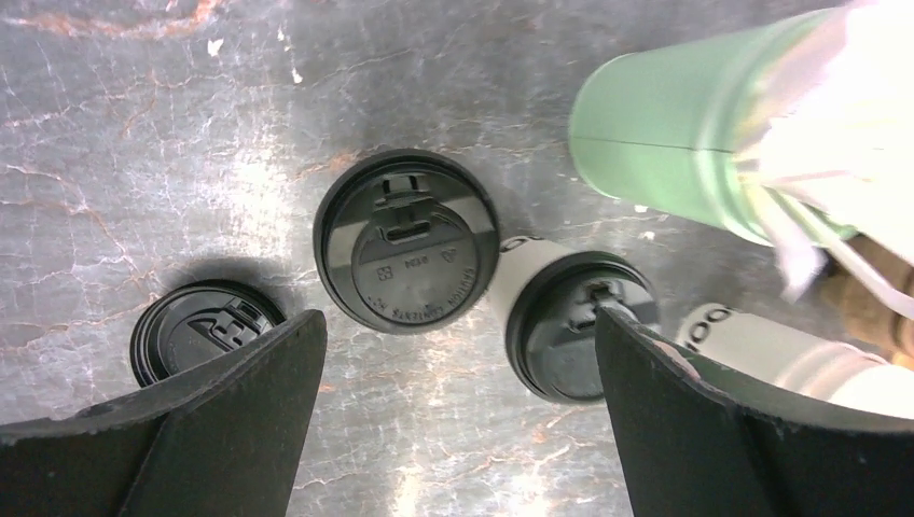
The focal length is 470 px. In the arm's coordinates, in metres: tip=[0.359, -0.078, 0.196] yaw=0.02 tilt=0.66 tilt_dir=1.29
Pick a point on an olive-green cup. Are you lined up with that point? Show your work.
Olive-green cup: pixel (406, 255)
Spot straight below the gripper: (424, 262)
Offset right in the picture ≈ -0.008 m
Offset up in the picture ≈ 0.003 m
Picture right, in the arm's axes = (cos(yaw), sin(yaw)) = (cos(0.02), sin(0.02)) = (1.000, 0.020)
Picture up, in the arm's axes = (-sin(yaw), cos(yaw)) = (-0.020, 1.000)
Move = offset right * picture right + offset up * picture up = -0.008 * (1.000, 0.020) + 0.003 * (-0.020, 1.000) = (-0.008, 0.003) m
New position = tip + move = (0.359, -0.078) + (-0.008, 0.003) = (0.351, -0.075) m
Length of the move = sqrt((-0.008)^2 + 0.003^2) = 0.009 m
Lined up (within 0.02 m)? 0.009 < 0.02, so yes
